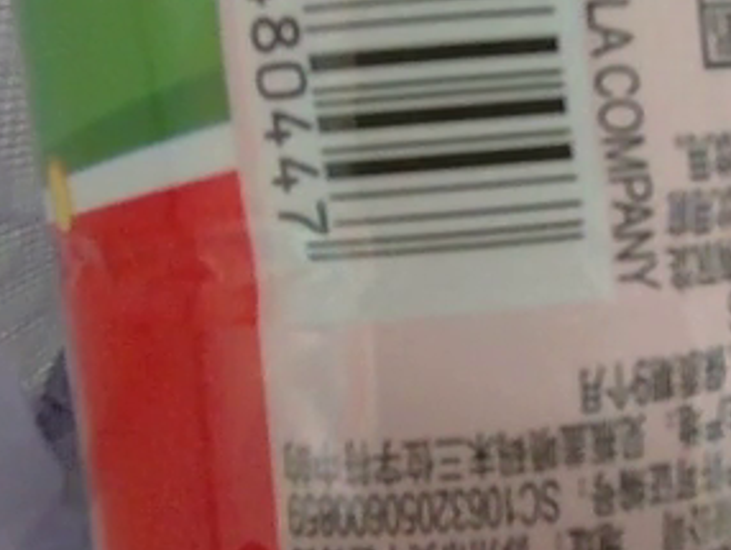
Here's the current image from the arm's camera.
range to the spot at pixel <256, 548>	0.053 metres
the held bottle located at <548, 292> observed depth	0.048 metres
Euclidean distance the spot at pixel <571, 234> to the held bottle located at <548, 292>	0.003 metres
true distance the spot at pixel <256, 548> to the spot at pixel <688, 543>	0.022 metres
the spot at pixel <571, 234> depth estimate	0.048 metres
depth at the spot at pixel <688, 543>	0.049 metres
